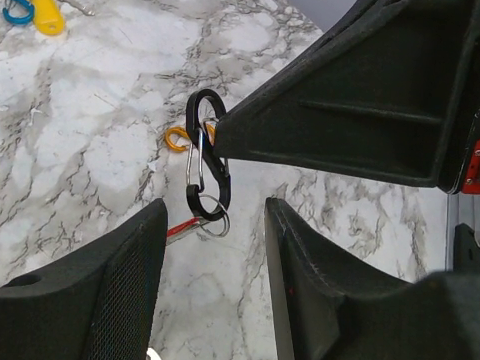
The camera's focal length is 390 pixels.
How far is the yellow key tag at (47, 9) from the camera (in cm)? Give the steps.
True size: about 2.0 cm
Opposite edges: (34, 16), (56, 6)
Apparent size = sqrt((56 - 34)^2 + (16 - 6)^2) = 24 px
Depth = focal length * true size / apparent size = 390 * 2.0 / 24 = 32.5 cm
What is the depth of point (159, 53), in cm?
37.0
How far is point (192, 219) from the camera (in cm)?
28.4
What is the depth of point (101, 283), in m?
0.073
